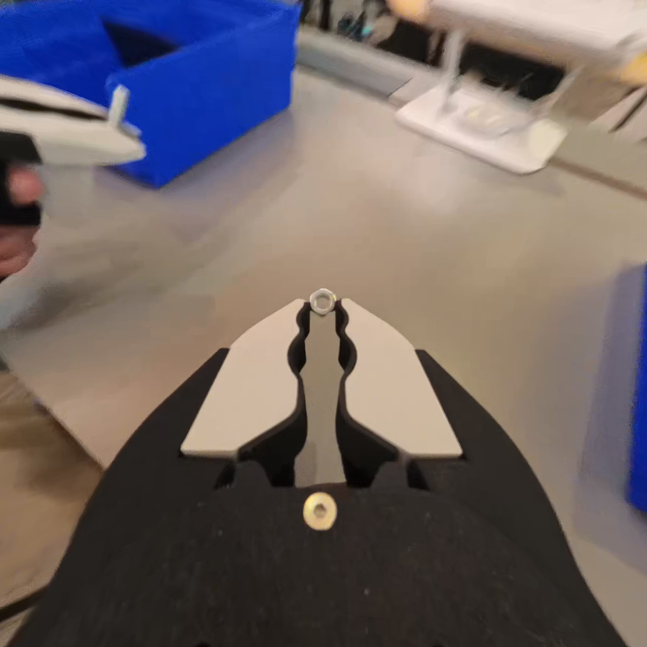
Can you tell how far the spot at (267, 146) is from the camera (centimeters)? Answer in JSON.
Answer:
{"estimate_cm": 37.0}
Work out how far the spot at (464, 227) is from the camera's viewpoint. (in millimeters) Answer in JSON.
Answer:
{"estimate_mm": 312}
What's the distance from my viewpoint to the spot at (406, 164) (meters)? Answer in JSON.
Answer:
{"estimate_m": 0.368}
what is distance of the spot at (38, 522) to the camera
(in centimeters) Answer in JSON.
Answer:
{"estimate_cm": 17.0}
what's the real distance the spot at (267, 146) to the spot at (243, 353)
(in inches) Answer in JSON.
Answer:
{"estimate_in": 14.9}
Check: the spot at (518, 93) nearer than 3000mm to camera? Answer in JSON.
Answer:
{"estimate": true}
